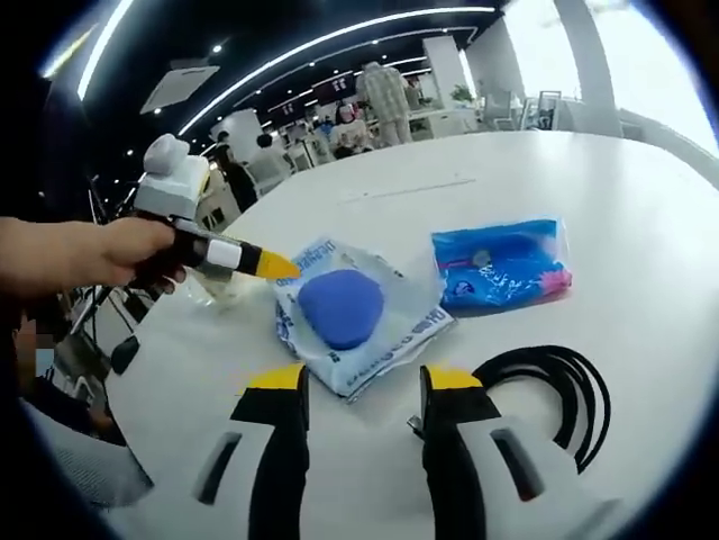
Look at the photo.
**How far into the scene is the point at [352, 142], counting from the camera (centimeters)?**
225.3 cm

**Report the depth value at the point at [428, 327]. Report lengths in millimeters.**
168 mm

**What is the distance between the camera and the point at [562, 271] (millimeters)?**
158 mm

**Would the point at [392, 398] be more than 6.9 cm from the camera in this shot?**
Yep

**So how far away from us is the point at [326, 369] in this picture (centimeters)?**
17.4 cm

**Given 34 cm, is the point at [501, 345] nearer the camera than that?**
Yep

